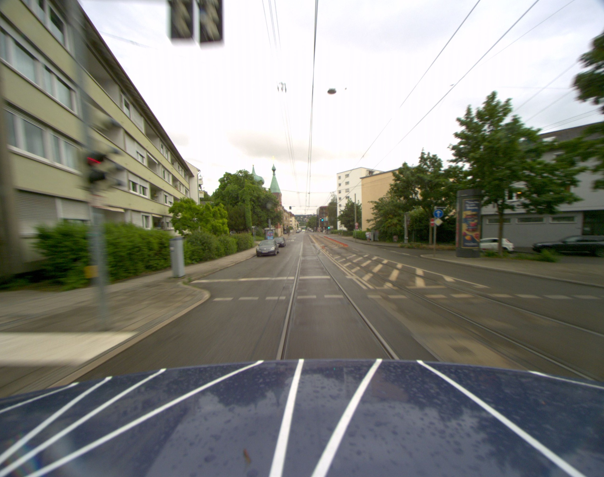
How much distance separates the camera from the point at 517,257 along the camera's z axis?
17.2m

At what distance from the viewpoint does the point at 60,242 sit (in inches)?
289

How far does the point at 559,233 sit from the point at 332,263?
2414 cm

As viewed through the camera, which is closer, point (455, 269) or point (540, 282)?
point (540, 282)

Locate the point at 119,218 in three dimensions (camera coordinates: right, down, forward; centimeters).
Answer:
(-1254, -135, 1592)

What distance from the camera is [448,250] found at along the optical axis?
25.3 meters

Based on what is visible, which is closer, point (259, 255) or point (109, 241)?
point (109, 241)

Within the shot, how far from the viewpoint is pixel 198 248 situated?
50.3ft

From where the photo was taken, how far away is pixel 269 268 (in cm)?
1351

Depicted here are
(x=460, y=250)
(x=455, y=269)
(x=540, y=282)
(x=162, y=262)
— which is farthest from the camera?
(x=460, y=250)

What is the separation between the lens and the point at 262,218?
2129 inches

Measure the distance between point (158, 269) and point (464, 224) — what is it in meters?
19.3

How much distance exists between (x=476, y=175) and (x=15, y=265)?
25866 mm

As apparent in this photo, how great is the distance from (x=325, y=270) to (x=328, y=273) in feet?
4.40

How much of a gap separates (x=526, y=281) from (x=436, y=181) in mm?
17354

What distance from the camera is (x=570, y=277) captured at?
30.1ft

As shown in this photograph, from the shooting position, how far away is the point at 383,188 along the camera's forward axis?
43543mm

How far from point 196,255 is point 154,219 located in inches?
526

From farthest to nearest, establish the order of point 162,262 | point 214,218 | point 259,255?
point 214,218
point 259,255
point 162,262

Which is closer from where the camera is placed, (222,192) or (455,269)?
(455,269)

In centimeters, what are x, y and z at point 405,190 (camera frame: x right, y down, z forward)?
(1145, -531, 2555)

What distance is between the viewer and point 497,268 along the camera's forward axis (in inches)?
464

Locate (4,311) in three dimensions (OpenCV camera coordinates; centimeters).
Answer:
(-718, 177, 552)
